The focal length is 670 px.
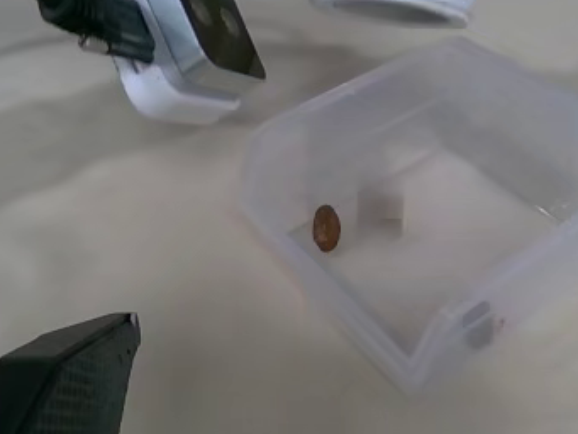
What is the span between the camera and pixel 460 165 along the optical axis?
10.59 inches

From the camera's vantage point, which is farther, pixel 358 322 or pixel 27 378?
pixel 358 322

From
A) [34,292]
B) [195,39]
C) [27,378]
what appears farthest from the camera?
[34,292]

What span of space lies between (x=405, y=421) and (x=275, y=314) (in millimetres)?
60

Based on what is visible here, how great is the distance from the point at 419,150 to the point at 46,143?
0.169m

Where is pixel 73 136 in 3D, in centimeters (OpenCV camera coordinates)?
(-9.9, -3.7, 31.5)

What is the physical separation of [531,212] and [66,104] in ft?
0.732

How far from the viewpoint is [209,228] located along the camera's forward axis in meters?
0.260

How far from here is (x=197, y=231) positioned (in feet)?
0.852

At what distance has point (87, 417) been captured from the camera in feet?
0.263

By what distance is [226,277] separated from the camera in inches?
9.47

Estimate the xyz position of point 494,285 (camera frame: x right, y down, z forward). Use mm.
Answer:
(60, 20, 195)

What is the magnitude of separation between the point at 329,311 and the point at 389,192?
6.3cm

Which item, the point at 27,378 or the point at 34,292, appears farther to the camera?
the point at 34,292

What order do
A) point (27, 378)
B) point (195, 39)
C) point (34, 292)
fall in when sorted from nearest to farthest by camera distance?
point (27, 378)
point (195, 39)
point (34, 292)

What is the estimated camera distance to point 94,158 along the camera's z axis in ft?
0.991

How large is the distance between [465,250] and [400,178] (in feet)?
0.147

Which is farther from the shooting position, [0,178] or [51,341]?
[0,178]

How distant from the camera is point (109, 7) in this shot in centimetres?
17.8

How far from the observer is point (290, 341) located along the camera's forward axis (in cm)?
21.6

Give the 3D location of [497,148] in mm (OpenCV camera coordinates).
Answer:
(85, -28, 274)

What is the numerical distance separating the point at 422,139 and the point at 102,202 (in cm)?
13.6

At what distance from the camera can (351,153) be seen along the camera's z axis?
0.281m
